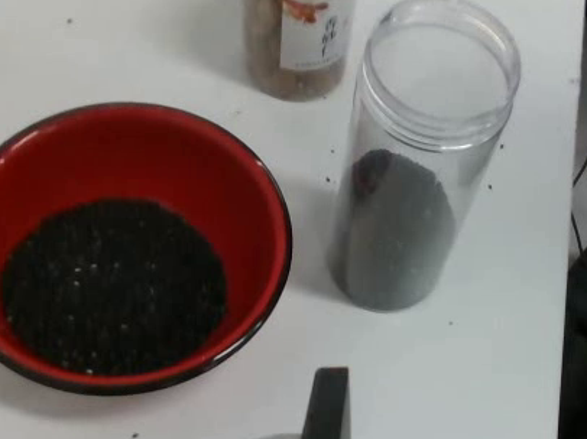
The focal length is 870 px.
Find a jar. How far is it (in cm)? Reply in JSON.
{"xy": [438, 77], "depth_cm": 33.7}
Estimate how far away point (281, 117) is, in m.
0.530
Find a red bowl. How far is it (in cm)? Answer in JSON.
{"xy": [162, 156], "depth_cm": 46.4}
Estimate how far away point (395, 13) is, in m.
0.344
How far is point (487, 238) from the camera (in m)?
0.516
